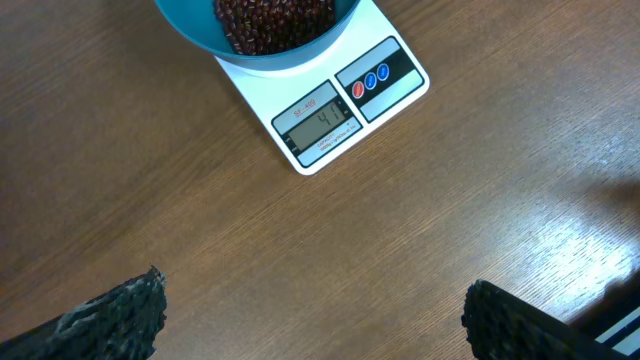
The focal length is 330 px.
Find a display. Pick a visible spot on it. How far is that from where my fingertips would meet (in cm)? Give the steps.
Where the fingertips would meet: pixel (317, 295), depth: about 9.5 cm
Display: pixel (327, 118), depth: about 30.2 cm
Forward = object depth - fingertip depth = 30.2 - 9.5 = 20.7 cm
Right of the fingertips: about 0.7 cm
Down from the fingertips: about -9.1 cm
Straight-line distance = sqrt(forward^2 + right^2 + down^2) = sqrt(20.7^2 + 0.7^2 + (-9.1)^2) = 22.6 cm
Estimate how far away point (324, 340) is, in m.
0.301
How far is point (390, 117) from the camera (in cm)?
31.9
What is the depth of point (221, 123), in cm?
32.4
